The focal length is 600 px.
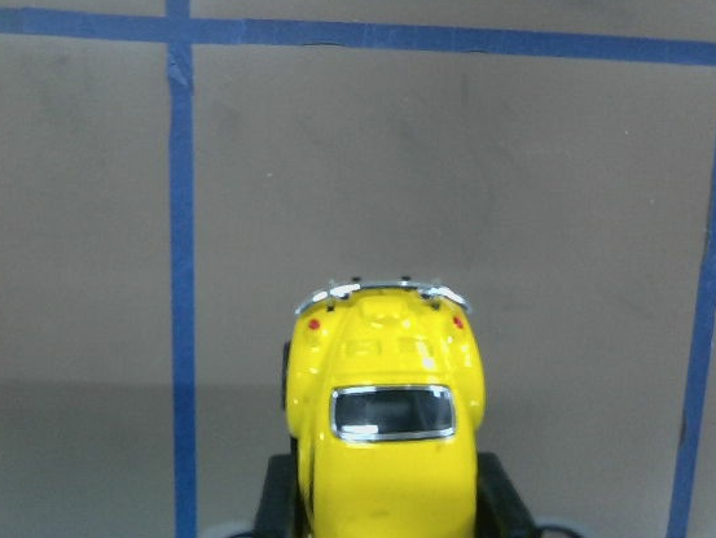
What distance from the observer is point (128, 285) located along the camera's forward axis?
25.9 cm

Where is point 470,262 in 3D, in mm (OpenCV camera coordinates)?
(50, -3, 269)

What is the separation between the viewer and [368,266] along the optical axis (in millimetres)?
266

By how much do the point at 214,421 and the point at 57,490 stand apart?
7.9 cm

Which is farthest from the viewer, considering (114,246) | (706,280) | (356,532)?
(706,280)

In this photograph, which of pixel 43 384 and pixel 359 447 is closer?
pixel 359 447

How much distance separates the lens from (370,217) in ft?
0.86

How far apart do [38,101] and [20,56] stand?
19 millimetres

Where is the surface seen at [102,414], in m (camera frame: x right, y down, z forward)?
(-0.115, 0.065, 0.266)

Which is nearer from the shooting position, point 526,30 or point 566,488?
point 526,30

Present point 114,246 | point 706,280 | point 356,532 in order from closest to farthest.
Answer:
point 356,532
point 114,246
point 706,280

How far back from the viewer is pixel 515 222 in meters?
0.27

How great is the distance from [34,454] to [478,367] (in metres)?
0.23

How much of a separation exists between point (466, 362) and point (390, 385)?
0.02 meters

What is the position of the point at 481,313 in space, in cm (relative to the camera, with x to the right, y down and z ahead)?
(5.5, 2.0, 27.3)

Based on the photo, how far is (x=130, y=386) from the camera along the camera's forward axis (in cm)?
26.6

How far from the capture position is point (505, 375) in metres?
0.28

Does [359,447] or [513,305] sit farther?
[513,305]

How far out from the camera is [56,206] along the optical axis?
25.2 centimetres

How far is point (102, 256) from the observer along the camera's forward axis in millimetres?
257

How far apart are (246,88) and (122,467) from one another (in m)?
0.18

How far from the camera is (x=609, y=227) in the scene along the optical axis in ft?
0.89
